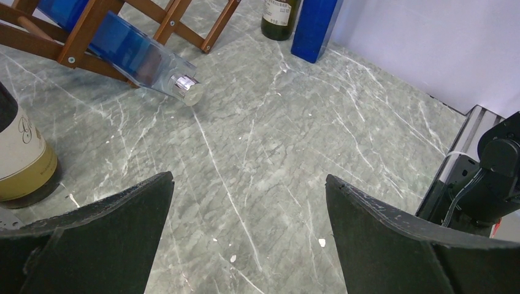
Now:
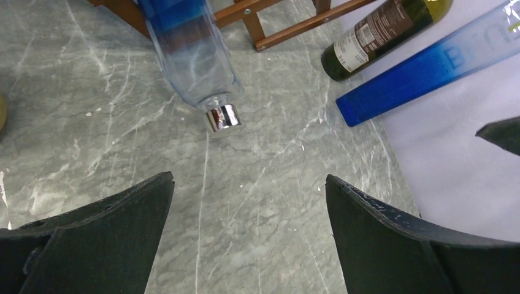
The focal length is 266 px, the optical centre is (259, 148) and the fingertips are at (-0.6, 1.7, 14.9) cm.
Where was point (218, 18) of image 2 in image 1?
[156, 39]
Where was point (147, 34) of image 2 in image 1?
[119, 77]
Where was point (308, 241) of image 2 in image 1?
[320, 151]
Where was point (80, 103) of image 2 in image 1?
[99, 138]
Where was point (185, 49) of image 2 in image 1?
[135, 55]
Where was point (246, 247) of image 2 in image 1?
[266, 175]
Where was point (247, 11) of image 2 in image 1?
[172, 23]
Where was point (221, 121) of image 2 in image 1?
[184, 88]
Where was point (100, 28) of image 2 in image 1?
[91, 93]
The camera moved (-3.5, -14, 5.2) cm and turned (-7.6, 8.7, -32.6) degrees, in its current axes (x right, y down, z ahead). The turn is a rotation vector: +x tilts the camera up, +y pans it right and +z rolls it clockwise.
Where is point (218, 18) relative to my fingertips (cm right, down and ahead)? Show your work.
Same point in image 1: (156, 39)
Lens distortion: small
Without the rotation = (156, 39) rotated by (7.6, -8.7, 32.6) degrees = (197, -68)
Parallax in y = -68 - 18 = -86 px
Pixels from centre = -68 - 148 = -216 px
Depth = (focal length * move down - pixels from centre * move ahead) / parallax = (266 * (-14) - (-216) * 5.2) / (-86) = (-3724 - (-1123.2)) / (-86) = -2600.8 / (-86) = 30.2 cm
Right of the camera = (x - centre x) * depth / focal length = (218 - 259) * 30.2 / 266 = -4.7 cm
Down from the camera = (y - centre y) * depth / focal length = (18 - 148) * 30.2 / 266 = -14.8 cm
Offset = (right, down, depth) - fingertips = (-4.7, -14.8, 30.2) - (-0.6, 1.7, 14.9) = (-4.1, -16.5, 15.3) cm
Between the fingers? no
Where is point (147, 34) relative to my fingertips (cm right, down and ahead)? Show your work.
Same point in image 1: (119, 77)
Lens distortion: small
Without the rotation = (119, 77) rotated by (7.6, -8.7, 32.6) degrees = (136, -57)
Parallax in y = -57 - 34 = -91 px
Pixels from centre = -57 - 148 = -205 px
Depth = (focal length * move down - pixels from centre * move ahead) / parallax = (266 * (-14) - (-205) * 5.2) / (-91) = (-3724 - (-1066)) / (-91) = -2658 / (-91) = 29.2 cm
Right of the camera ~ -12.4 cm
Down from the camera ~ -12.6 cm
Offset = (right, down, depth) - fingertips = (-12.4, -12.6, 29.2) - (-0.6, 1.7, 14.9) = (-11.8, -14.3, 14.3) cm
Between the fingers? no
